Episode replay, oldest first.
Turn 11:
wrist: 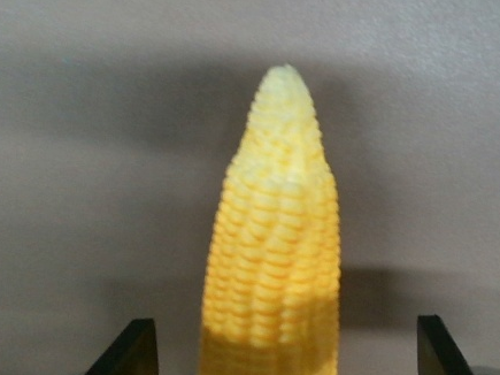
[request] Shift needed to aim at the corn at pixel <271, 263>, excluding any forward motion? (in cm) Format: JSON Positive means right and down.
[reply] {"right_cm": -0.2, "down_cm": -3.5}
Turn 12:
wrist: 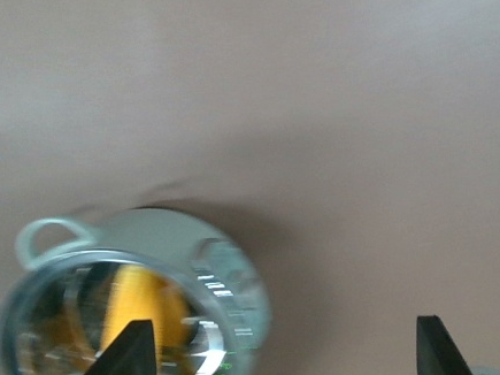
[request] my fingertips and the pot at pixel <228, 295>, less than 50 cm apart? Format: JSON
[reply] {"value": true}
